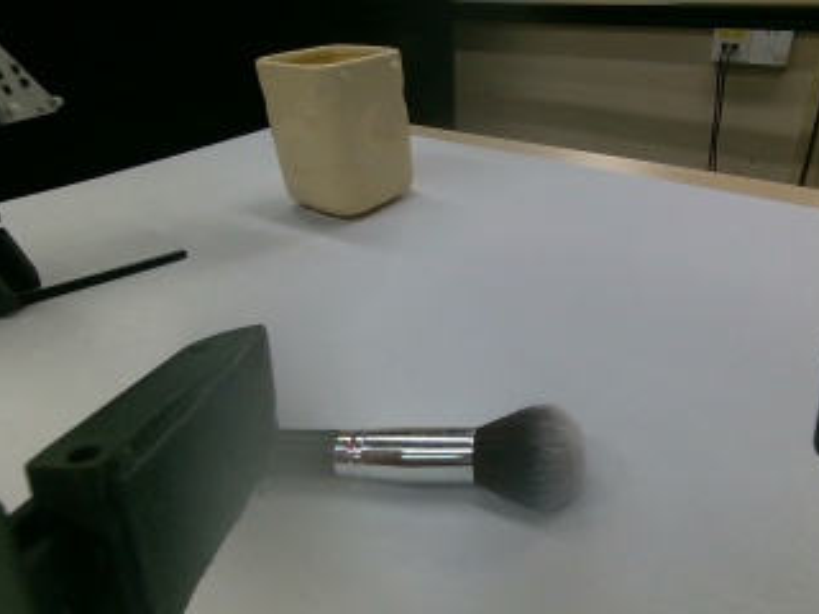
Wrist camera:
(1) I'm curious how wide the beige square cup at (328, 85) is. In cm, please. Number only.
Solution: 9.9
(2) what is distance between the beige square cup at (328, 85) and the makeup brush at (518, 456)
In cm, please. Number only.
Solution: 28.7
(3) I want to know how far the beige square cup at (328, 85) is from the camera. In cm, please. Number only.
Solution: 36.2
